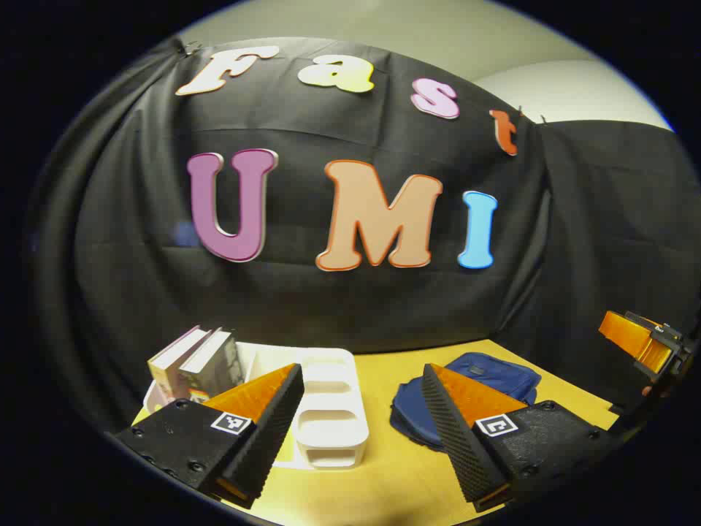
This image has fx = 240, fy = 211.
The image puts the yellow wooden table at [403, 365] at a depth of six hundred fifteen millimetres.
Between the spot at [223, 283] and the white plastic bookshelf at [330, 409], the nearer to the camera turns out to be the white plastic bookshelf at [330, 409].
The spot at [312, 337] appears at a camera distance of six hundred forty-one millimetres.
Relative to the camera, the spot at [322, 139] sits at a depth of four hundred seventy-two millimetres.
From the viewpoint of this photo, the spot at [339, 305] is six hundred nineteen millimetres away.
A straight line from the yellow wooden table at [403, 365] to the white plastic bookshelf at [330, 409] would be four hundred fifteen millimetres long.
